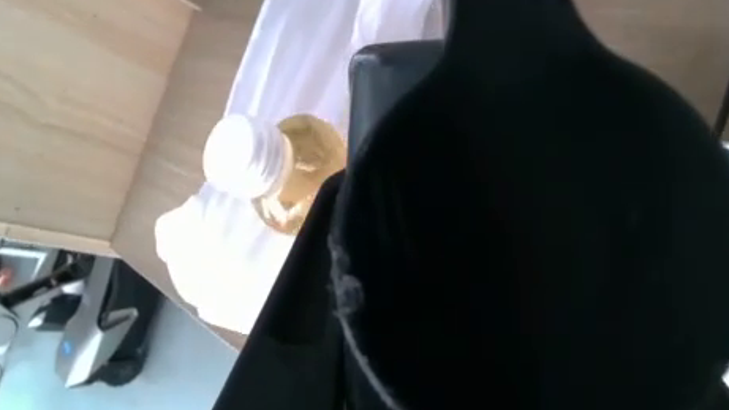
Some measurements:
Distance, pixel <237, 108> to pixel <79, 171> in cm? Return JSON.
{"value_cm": 34.6}
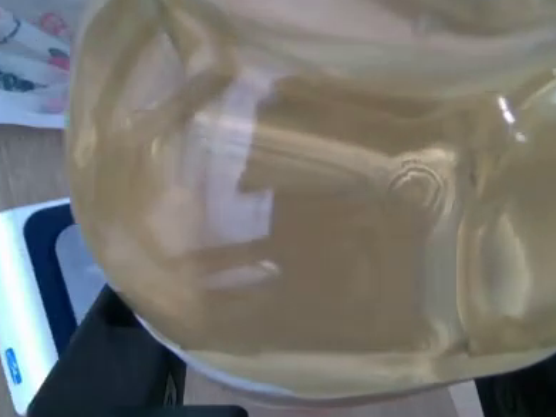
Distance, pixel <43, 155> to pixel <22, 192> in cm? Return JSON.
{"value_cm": 2.8}
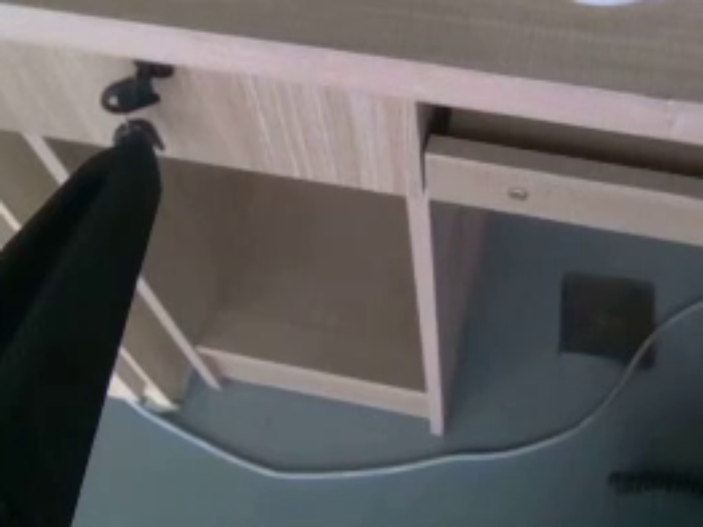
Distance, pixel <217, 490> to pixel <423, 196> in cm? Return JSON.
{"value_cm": 58.2}
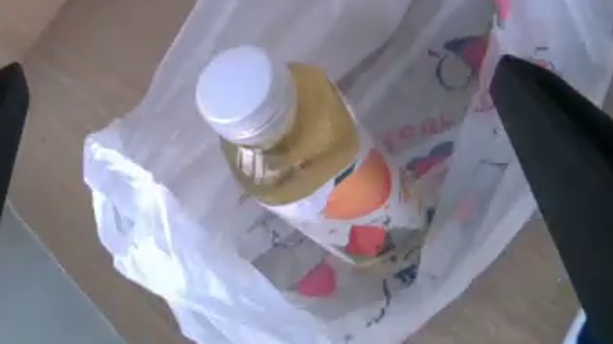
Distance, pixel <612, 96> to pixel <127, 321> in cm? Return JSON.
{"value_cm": 34.0}
